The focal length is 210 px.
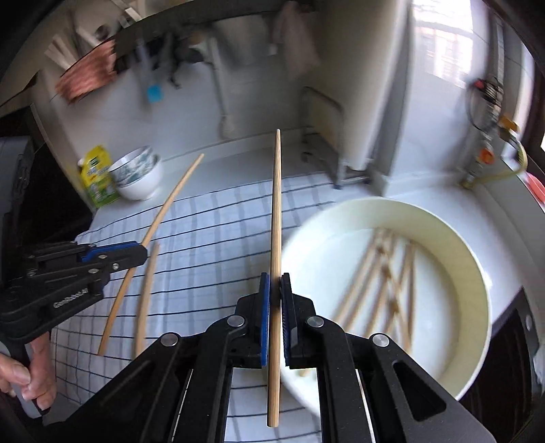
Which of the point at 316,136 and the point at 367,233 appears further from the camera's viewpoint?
the point at 316,136

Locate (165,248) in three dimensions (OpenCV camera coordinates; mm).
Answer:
(-203, 31, 355)

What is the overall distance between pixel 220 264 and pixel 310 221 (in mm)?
161

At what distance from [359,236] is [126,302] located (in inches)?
16.03

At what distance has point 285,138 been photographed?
1.716 feet

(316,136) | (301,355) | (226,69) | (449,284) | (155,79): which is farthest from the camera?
(316,136)

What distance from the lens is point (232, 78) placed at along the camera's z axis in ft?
1.246

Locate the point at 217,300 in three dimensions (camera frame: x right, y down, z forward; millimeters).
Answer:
(-82, 99, 287)

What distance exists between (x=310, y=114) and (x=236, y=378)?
54.3 cm

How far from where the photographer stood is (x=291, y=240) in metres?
0.239

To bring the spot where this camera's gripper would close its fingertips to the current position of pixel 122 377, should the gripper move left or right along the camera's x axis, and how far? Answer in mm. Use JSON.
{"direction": "left", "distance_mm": 50}

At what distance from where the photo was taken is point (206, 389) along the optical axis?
0.045 metres

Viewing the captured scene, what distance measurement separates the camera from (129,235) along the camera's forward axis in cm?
38.5

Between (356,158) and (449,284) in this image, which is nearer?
(449,284)

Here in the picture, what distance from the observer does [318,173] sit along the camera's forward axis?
392mm

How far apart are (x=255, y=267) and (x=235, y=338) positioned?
243 millimetres

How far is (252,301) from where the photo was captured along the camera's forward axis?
3.71 inches

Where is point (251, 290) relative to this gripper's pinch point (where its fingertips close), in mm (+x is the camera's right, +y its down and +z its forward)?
(-32, 47, 163)

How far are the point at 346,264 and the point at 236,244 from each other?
0.590 ft

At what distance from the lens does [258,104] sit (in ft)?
1.460

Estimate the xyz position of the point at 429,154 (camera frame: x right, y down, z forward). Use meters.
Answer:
(0.323, -0.160, 0.322)

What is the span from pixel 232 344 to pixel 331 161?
42.4 centimetres

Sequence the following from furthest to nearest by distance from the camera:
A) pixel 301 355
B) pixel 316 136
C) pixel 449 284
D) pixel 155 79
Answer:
pixel 316 136 > pixel 155 79 > pixel 449 284 > pixel 301 355

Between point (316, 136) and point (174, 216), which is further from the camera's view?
point (316, 136)

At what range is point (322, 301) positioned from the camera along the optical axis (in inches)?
9.67

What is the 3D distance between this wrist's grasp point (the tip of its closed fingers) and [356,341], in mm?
68

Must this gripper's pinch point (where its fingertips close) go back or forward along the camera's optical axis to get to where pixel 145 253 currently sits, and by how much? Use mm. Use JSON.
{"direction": "forward", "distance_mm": 31}
